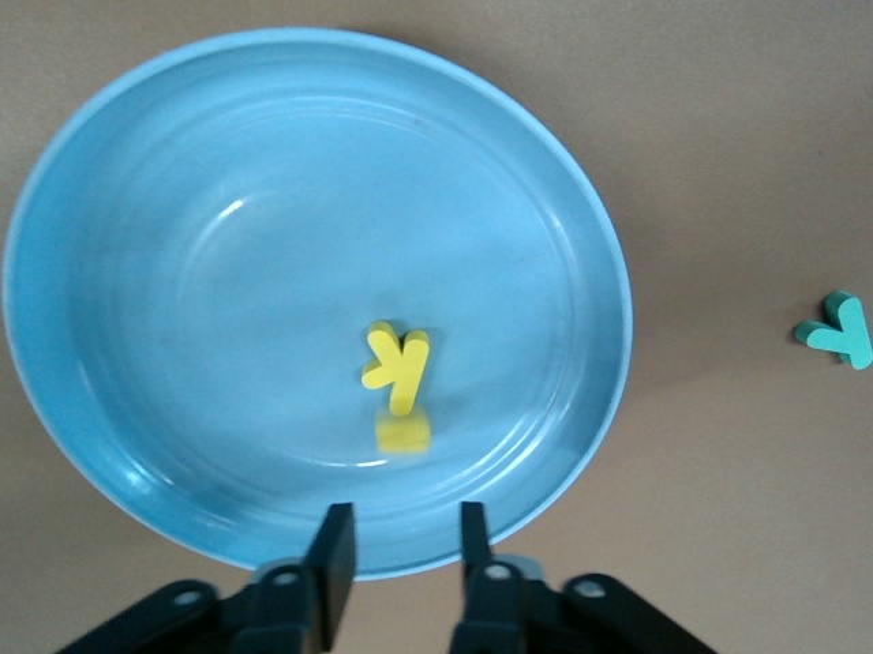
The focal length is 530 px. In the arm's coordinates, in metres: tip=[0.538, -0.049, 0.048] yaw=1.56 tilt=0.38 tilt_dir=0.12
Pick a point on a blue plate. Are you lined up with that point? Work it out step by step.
Blue plate: at (206, 273)
Where the gripper would land: (407, 440)
Error right in the picture ≈ -0.064 m
Error up in the picture ≈ 0.070 m
Picture right, in the arm's axes = (cos(yaw), sin(yaw)) = (cos(1.56), sin(1.56)) = (0.011, 1.000)
Picture up, in the arm's axes = (-sin(yaw), cos(yaw)) = (-1.000, 0.011)
Move = error right × picture right + error up × picture up = -0.064 × (0.011, 1.000) + 0.070 × (-1.000, 0.011) = (-0.071, -0.063) m
Goal = tip + move = (0.538, -0.049) + (-0.071, -0.063) = (0.467, -0.112) m
Length of the move = √((-0.071)² + (-0.063)²) = 0.095 m
Lined up (within 0.02 m)? 0.095 ≥ 0.02, so no
